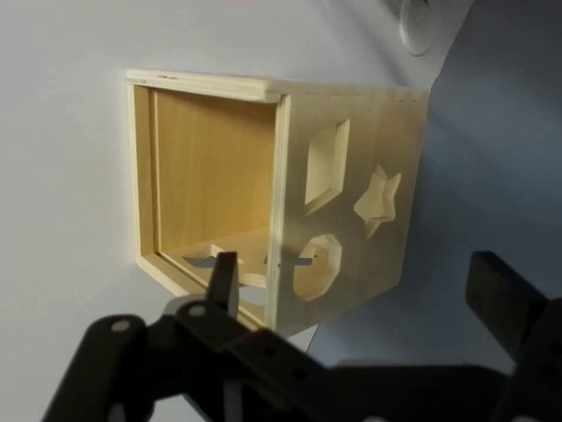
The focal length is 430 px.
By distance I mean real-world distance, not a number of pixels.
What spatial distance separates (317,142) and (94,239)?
16.5 centimetres

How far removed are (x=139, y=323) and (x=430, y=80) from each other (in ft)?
1.633

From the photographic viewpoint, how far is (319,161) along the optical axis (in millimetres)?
239

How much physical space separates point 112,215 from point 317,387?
0.247m

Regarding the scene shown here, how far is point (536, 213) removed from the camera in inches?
18.39

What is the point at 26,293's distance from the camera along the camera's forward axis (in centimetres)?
26.9

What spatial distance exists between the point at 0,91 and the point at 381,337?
1.694 ft

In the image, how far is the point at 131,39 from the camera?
270 millimetres

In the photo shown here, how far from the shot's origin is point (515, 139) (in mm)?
485

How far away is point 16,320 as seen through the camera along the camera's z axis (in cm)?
26.9

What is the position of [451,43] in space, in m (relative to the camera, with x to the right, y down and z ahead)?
(0.208, -0.205, 0.530)

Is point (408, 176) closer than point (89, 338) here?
No

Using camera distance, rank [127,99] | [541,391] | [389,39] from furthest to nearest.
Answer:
1. [389,39]
2. [127,99]
3. [541,391]

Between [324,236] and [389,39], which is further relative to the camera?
[389,39]

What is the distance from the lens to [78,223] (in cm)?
27.8

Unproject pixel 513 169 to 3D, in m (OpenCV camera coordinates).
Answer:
(0.259, -0.047, 0.485)

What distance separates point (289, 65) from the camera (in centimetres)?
36.3

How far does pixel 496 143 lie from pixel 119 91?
41.7 centimetres

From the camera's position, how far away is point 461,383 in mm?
90

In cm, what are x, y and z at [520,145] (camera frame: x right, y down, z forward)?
(26.5, -7.2, 48.1)

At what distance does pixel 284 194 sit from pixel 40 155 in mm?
153

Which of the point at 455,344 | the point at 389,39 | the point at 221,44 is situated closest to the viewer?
the point at 221,44
